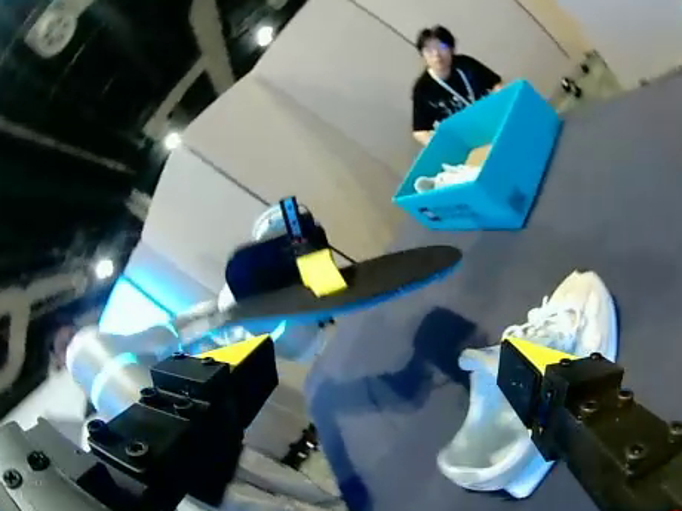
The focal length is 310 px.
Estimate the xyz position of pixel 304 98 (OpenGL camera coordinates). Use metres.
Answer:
(-0.269, 1.027, -1.877)

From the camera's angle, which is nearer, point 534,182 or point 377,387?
point 534,182

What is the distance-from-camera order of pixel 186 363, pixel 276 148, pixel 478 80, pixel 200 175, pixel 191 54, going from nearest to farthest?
pixel 186 363, pixel 478 80, pixel 200 175, pixel 276 148, pixel 191 54

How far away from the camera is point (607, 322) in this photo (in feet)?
0.798

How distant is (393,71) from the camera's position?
1.779 meters

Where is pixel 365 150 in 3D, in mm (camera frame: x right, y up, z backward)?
(154, 704, -2010)

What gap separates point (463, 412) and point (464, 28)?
87.50 inches

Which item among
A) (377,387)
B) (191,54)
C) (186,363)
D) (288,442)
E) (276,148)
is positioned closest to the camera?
(186,363)

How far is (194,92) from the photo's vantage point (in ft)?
14.879

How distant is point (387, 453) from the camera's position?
0.486 meters

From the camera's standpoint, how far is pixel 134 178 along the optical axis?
495.4cm

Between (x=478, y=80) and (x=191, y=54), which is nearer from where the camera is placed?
(x=478, y=80)

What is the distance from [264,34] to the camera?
4242 mm

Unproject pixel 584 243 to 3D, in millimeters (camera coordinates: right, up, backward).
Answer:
(356, 10, -358)

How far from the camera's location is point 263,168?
171.2 cm

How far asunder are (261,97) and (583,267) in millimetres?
1984

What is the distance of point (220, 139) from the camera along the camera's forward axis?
1.635m

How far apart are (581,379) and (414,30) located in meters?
2.228

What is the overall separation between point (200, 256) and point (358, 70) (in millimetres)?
1576

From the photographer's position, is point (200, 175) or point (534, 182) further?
point (200, 175)

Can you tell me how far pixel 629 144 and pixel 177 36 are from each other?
212.08 inches

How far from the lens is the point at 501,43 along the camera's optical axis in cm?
159.4

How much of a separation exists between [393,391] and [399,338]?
0.136 meters
